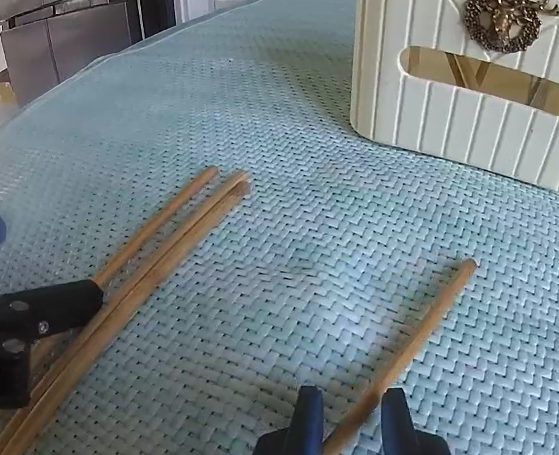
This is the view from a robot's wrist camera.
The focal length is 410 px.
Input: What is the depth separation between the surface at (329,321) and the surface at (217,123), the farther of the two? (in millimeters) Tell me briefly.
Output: 135 millimeters behind.
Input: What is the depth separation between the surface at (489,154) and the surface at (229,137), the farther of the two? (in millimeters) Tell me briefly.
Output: 52 millimeters behind.
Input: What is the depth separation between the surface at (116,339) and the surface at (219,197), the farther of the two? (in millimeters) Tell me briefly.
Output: 63 millimeters behind.
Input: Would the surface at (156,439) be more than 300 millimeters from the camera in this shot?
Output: nope
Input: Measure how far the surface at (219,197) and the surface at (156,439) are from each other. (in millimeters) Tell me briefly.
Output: Best guess: 127 millimeters.
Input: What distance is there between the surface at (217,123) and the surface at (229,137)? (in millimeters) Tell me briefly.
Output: Roughly 24 millimeters in a straight line.
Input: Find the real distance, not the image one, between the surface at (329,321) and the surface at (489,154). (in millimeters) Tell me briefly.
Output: Around 146 millimeters, point to point.
